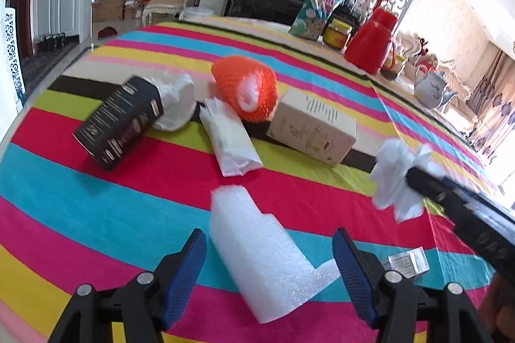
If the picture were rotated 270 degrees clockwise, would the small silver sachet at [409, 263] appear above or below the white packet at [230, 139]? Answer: above
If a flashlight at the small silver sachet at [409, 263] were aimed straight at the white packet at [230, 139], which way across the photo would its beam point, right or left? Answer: left
